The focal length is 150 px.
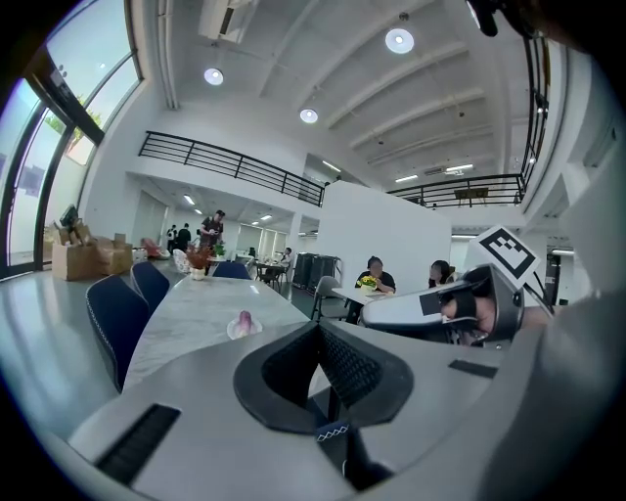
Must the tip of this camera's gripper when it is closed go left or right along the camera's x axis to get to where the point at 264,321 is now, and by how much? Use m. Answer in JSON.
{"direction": "left", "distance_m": 0.230}

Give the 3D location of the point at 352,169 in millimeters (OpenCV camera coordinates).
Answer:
(1708, -3656, 6191)

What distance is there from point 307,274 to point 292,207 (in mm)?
2239

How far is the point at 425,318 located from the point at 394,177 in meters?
9.07

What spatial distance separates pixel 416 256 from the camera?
8.152 feet

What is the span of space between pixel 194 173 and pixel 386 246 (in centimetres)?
520.6

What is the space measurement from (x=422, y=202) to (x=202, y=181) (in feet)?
21.15

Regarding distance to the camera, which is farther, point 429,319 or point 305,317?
point 305,317

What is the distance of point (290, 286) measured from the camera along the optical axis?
4341 mm

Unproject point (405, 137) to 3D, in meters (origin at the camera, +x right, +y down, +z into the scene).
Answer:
(3.719, -4.634, 4.679)

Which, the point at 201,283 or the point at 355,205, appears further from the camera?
the point at 355,205

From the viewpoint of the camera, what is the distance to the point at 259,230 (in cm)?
730.2

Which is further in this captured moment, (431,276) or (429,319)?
(431,276)

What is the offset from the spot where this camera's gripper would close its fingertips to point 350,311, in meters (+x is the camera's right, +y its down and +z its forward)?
(0.355, 0.586, 1.323)

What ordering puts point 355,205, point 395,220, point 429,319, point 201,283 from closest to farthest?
point 429,319, point 201,283, point 395,220, point 355,205

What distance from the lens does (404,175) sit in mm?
6603

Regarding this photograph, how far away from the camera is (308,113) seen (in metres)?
3.42

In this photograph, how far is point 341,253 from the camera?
4.03 m

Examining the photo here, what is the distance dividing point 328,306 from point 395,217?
94.51 inches

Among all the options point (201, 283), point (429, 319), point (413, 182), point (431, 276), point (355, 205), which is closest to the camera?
point (429, 319)

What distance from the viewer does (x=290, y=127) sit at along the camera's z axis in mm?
4477

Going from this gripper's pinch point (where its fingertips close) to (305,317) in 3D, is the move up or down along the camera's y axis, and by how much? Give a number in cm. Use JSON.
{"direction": "down", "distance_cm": 29.6}

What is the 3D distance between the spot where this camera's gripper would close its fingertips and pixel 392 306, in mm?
62

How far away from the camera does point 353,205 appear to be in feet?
12.99

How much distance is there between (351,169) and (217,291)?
275.96 inches

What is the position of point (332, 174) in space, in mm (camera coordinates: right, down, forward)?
(824, -3675, 6776)

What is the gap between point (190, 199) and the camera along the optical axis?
13.911ft
